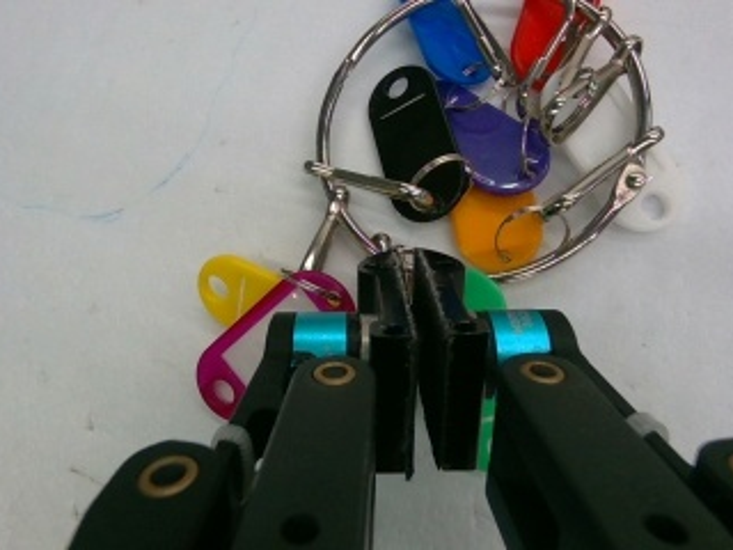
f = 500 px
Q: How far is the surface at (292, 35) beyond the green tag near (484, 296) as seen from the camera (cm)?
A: Around 5.0 centimetres, I think.
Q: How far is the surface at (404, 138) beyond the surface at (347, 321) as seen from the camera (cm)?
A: Around 4.9 centimetres, I think.
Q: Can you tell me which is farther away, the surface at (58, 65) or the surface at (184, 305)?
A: I think the surface at (58, 65).
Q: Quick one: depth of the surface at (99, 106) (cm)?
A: I'd say 16.1 centimetres.
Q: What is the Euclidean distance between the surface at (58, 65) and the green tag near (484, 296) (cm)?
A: Just about 16.4 centimetres.
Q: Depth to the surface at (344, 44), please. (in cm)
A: 15.8 centimetres.
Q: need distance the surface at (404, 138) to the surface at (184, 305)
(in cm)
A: ~7.6 centimetres
